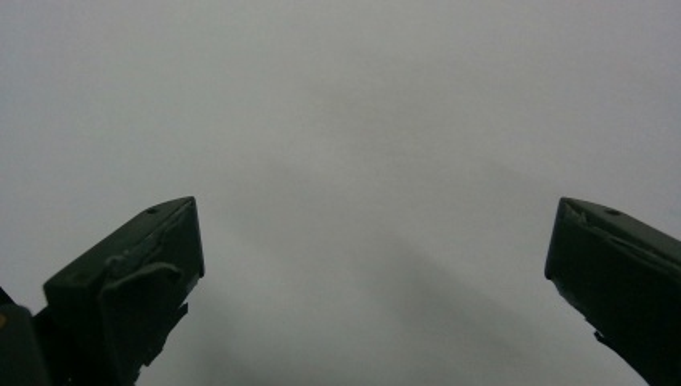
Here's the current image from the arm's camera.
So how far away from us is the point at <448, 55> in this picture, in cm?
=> 18.4
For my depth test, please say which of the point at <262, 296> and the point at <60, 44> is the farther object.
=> point at <60, 44>
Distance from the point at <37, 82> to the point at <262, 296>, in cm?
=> 18.9
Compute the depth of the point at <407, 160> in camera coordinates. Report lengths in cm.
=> 16.5
